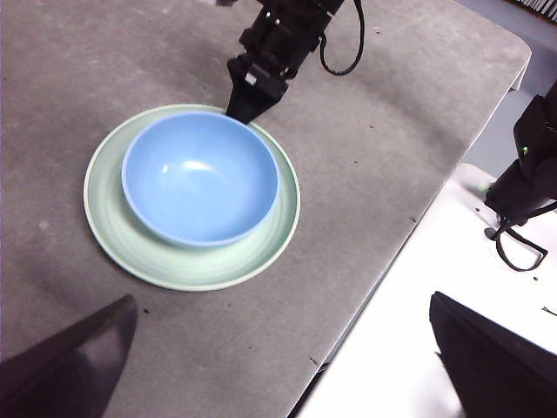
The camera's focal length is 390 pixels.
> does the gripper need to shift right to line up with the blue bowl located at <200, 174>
nope
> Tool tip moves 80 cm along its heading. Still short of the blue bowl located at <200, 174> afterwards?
nope
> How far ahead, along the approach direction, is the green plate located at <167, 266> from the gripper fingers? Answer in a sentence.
Projected onto the approach axis, the distance from the fingertips to the green plate located at <167, 266> comes to 22.8 cm.
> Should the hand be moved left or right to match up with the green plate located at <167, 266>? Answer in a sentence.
Relative to the gripper, the green plate located at <167, 266> is on the left.
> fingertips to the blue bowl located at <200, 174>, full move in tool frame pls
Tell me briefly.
It's 9.8 cm left, 5.0 cm down and 33.2 cm forward.
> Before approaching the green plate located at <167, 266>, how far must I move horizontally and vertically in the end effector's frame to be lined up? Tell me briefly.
The gripper should go 11.3 cm left and 11.1 cm down.
